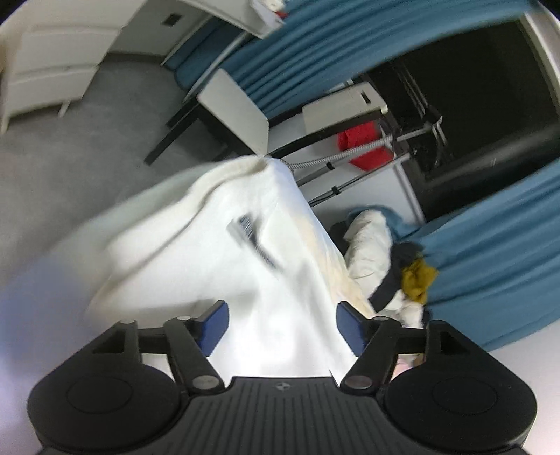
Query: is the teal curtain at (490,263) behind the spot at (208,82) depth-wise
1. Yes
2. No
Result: 1
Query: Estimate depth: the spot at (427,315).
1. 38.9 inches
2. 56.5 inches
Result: 2
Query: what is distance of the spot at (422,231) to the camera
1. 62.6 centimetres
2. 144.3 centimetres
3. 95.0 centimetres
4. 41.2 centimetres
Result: 2
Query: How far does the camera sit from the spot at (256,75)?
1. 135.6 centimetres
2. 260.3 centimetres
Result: 1
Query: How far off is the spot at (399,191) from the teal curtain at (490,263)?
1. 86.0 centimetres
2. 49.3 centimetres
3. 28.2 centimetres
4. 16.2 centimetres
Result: 1
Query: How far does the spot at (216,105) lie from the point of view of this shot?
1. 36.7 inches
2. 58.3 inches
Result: 1
